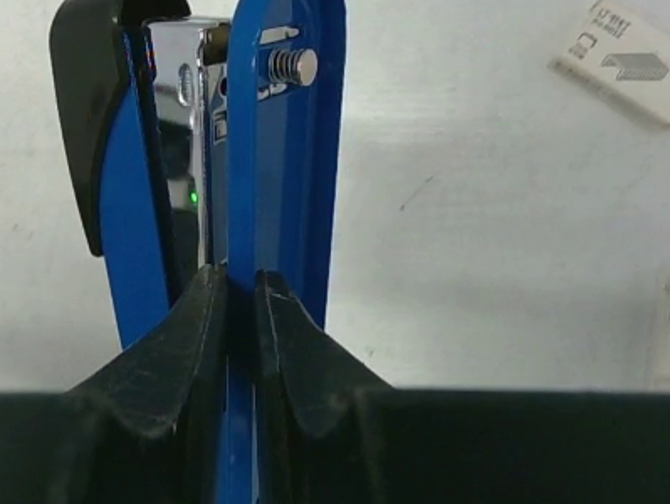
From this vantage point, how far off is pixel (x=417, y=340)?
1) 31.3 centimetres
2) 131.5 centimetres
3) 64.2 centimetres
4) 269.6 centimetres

1) 31.3 centimetres

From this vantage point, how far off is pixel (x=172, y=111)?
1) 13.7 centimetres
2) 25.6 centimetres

1) 13.7 centimetres

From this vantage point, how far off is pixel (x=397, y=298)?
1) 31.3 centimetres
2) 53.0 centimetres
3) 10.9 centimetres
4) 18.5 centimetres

1) 31.3 centimetres

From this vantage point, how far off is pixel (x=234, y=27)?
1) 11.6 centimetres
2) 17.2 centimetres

1) 11.6 centimetres

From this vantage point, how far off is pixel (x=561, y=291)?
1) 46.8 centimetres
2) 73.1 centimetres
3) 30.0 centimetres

3) 30.0 centimetres

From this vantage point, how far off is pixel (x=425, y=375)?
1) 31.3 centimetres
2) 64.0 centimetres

1) 31.3 centimetres

